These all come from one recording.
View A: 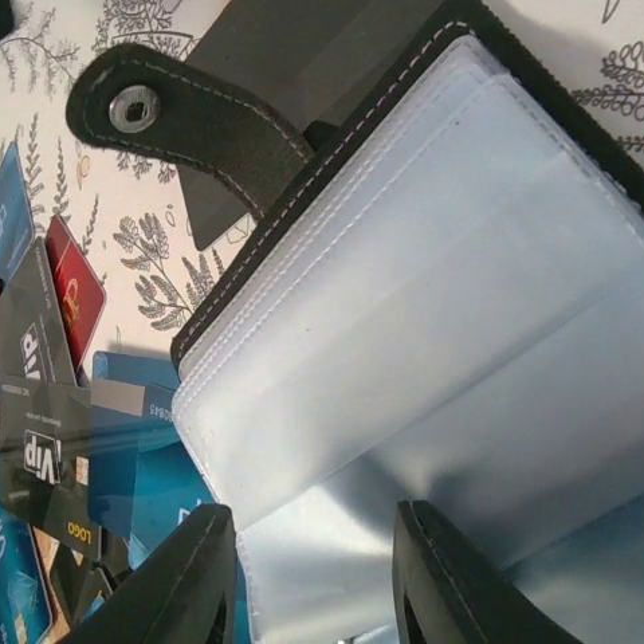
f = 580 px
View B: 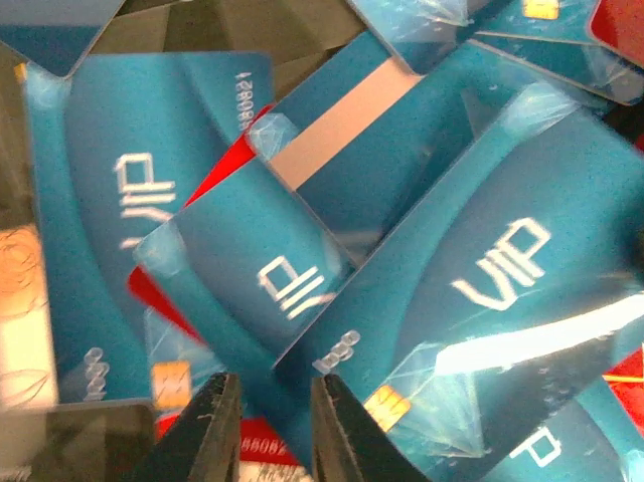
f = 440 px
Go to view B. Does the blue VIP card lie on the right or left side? Right.
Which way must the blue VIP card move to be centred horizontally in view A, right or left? Right.
